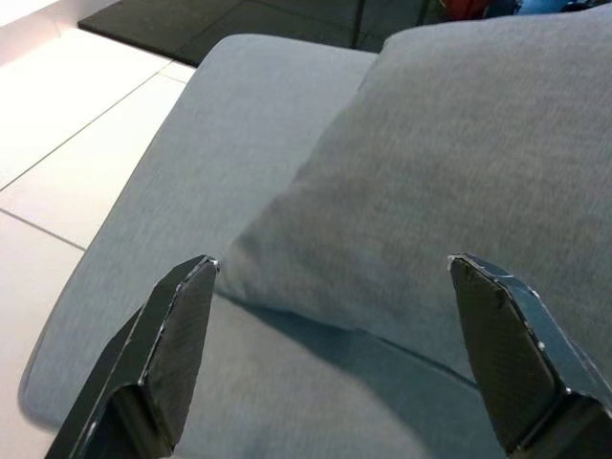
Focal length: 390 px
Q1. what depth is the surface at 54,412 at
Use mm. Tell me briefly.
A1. Its depth is about 268 millimetres.

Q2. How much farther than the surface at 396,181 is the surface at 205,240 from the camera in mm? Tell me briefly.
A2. My estimate is 120 millimetres.

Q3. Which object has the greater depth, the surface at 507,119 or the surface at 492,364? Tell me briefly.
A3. Looks like the surface at 507,119.

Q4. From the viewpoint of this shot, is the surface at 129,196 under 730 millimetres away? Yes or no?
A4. Yes

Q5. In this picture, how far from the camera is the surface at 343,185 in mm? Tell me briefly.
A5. Roughly 230 millimetres.

